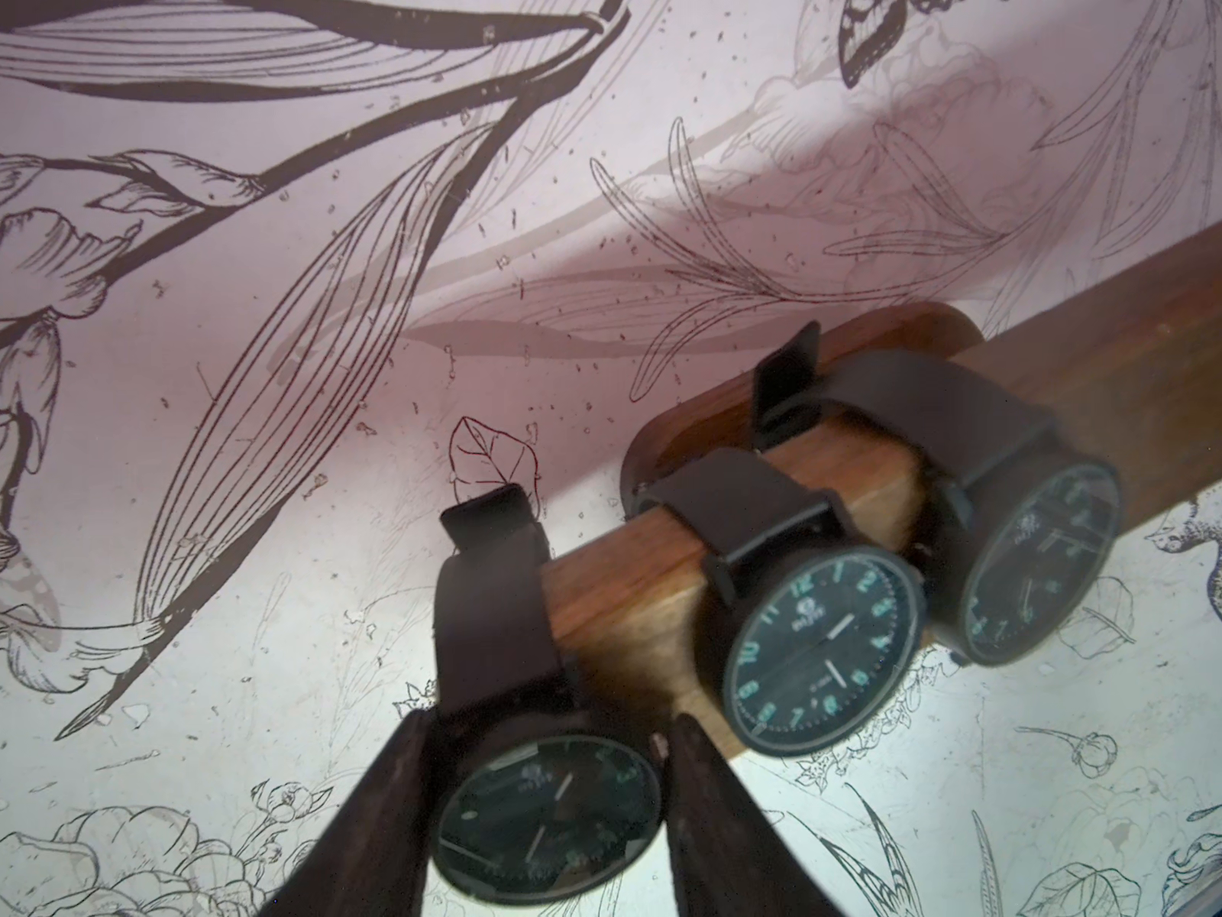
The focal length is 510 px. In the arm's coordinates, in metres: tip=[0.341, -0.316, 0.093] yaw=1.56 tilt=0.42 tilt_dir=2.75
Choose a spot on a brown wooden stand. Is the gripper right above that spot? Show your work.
Brown wooden stand: pixel (1124, 387)
Where the gripper would land: (553, 740)
Error right in the picture: about 0.108 m
Error up in the picture: about 0.061 m
Picture right, in the arm's axes = (cos(yaw), sin(yaw)) = (cos(1.56), sin(1.56)) = (0.011, 1.000)
Picture up, in the arm's axes = (-sin(yaw), cos(yaw)) = (-1.000, 0.011)
Move = error right * picture right + error up * picture up = 0.108 * (0.011, 1.000) + 0.061 * (-1.000, 0.011) = (-0.060, 0.109) m
New position = tip + move = (0.341, -0.316) + (-0.060, 0.109) = (0.281, -0.207) m
Length of the move = sqrt((-0.060)^2 + 0.109^2) = 0.124 m
Lined up (within 0.02 m)? 0.124 >= 0.02, so no
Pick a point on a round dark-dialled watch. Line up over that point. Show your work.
Round dark-dialled watch: pixel (1017, 533)
Where the gripper would land: (553, 740)
Error right in the picture: about 0.078 m
Error up in the picture: about 0.038 m
Picture right, in the arm's axes = (cos(yaw), sin(yaw)) = (cos(1.56), sin(1.56)) = (0.011, 1.000)
Picture up, in the arm's axes = (-sin(yaw), cos(yaw)) = (-1.000, 0.011)
Move = error right * picture right + error up * picture up = 0.078 * (0.011, 1.000) + 0.038 * (-1.000, 0.011) = (-0.037, 0.078) m
New position = tip + move = (0.341, -0.316) + (-0.037, 0.078) = (0.304, -0.238) m
Length of the move = sqrt((-0.037)^2 + 0.078^2) = 0.086 m
Lined up to begin with (within 0.02 m)? 0.086 >= 0.02, so no
